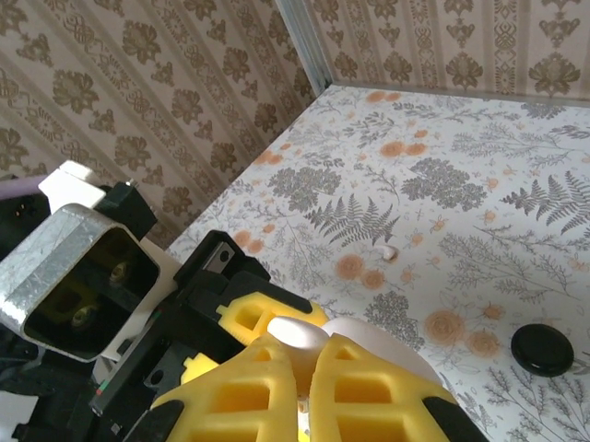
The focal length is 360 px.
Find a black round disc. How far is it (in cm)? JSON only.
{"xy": [542, 350], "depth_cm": 33.0}
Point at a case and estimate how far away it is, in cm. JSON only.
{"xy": [296, 332], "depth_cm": 8.8}
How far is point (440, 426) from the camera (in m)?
0.06
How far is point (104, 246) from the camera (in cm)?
11.5
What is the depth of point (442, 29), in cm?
61.6
